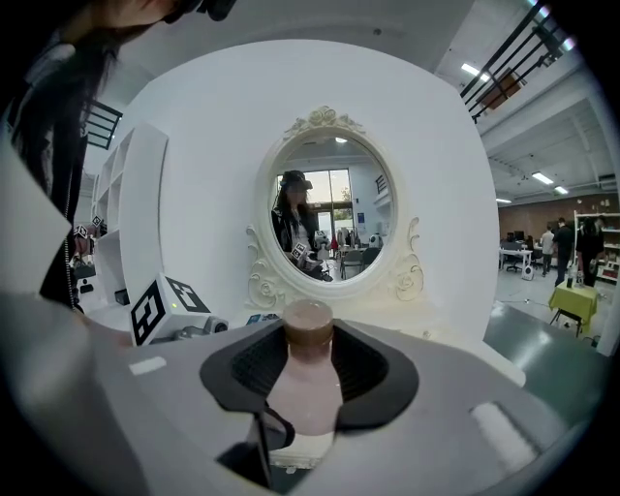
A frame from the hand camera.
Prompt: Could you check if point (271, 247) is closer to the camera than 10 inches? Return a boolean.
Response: false

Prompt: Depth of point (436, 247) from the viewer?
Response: The depth is 443 millimetres.

